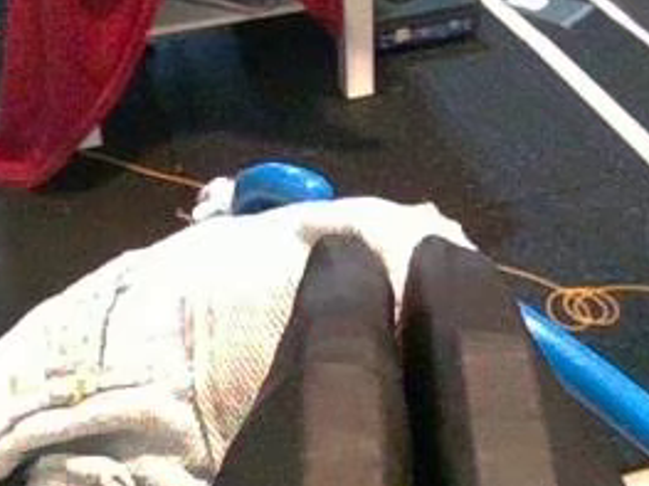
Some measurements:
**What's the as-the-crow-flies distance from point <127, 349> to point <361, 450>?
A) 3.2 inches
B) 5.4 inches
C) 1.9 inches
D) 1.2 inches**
C) 1.9 inches

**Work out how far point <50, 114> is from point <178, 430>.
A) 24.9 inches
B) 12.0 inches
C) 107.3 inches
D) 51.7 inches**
D) 51.7 inches

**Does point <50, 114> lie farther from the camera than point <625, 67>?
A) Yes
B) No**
B) No

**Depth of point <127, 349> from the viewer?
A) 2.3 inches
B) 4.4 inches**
B) 4.4 inches

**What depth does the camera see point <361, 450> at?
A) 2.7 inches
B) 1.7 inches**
A) 2.7 inches

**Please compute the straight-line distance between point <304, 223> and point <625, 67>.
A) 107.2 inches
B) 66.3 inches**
B) 66.3 inches

